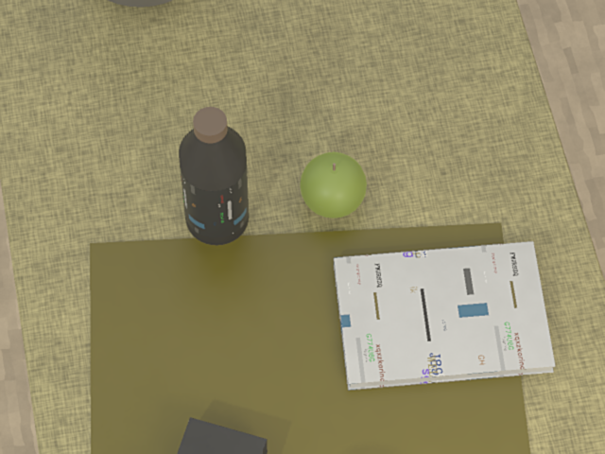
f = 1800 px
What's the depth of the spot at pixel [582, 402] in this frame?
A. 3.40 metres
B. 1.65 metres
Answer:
B.
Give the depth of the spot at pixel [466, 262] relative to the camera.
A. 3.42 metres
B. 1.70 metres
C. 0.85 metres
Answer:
B.
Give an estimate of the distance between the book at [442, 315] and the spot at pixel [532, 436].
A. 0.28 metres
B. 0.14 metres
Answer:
B.
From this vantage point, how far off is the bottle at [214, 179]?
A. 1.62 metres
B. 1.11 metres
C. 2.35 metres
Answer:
A.
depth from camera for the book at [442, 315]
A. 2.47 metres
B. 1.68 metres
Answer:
B.
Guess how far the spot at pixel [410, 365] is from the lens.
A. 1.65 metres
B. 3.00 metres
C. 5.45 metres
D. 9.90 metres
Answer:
A.
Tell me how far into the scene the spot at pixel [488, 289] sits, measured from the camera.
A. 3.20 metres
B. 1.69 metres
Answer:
B.
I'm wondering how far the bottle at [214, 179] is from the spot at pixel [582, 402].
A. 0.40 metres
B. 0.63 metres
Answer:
A.
